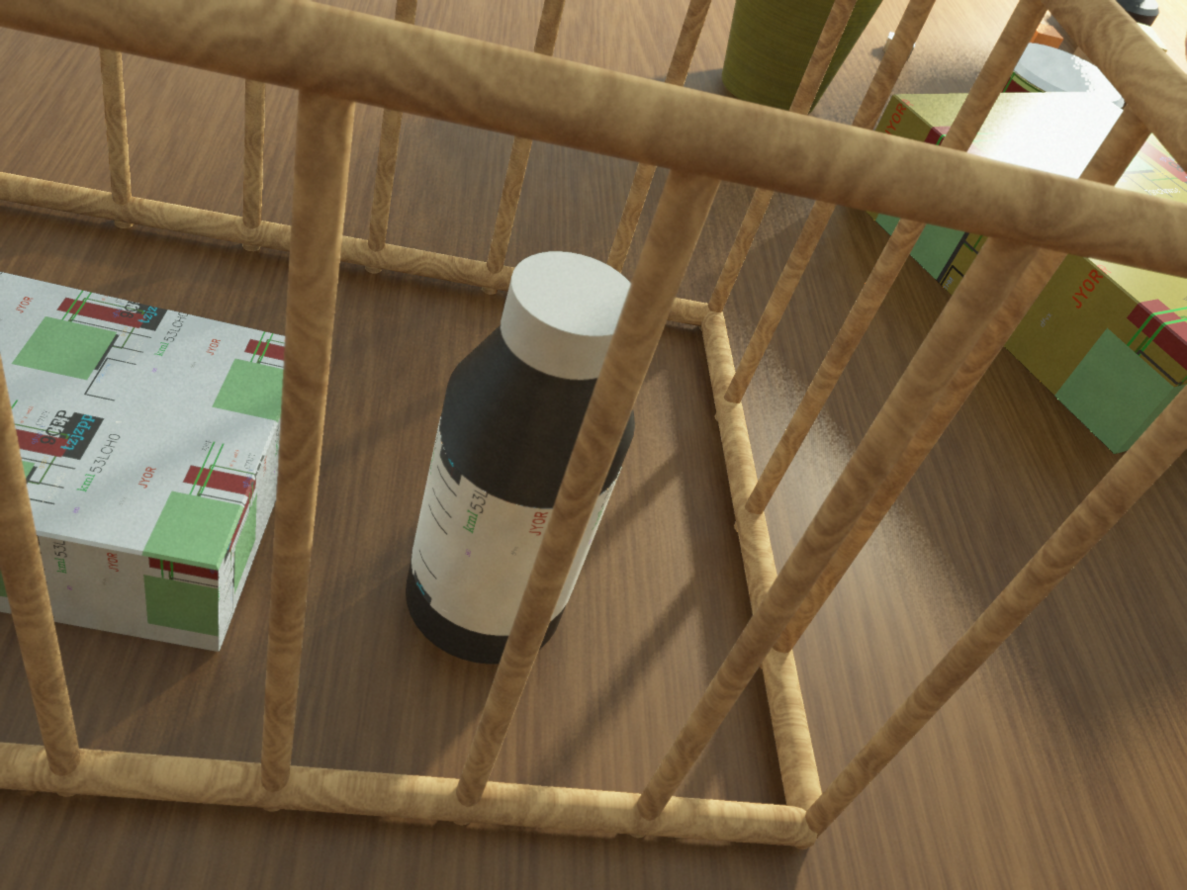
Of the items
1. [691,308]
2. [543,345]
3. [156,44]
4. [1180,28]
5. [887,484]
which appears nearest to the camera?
[156,44]

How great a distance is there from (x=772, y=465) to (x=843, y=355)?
50mm

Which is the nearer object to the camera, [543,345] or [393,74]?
[393,74]

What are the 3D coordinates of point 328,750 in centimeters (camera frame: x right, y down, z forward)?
(-6.9, 7.9, 26.5)

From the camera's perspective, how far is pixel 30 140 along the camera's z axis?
1.341ft

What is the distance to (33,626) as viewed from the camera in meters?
0.192

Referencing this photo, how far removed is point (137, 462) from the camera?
266mm

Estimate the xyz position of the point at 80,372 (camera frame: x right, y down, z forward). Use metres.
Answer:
(-0.142, -0.020, 0.282)

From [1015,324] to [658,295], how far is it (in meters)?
0.114

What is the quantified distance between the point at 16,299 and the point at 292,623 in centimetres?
16.6

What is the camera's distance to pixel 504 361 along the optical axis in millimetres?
234

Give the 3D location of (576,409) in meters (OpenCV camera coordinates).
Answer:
(-0.004, -0.008, 0.234)

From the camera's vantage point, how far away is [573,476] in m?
0.170

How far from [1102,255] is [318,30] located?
0.105 meters

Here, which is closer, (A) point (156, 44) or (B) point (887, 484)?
(A) point (156, 44)

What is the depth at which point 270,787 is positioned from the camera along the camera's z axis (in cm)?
24.2

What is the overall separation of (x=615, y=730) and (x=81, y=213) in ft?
0.896

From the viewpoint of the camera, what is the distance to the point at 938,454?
416mm

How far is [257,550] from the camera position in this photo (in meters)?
0.302

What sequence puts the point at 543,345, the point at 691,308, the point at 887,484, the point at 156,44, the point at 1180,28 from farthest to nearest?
1. the point at 1180,28
2. the point at 691,308
3. the point at 887,484
4. the point at 543,345
5. the point at 156,44

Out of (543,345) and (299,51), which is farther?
(543,345)

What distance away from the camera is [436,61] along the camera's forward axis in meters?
0.117

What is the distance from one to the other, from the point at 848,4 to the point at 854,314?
118mm
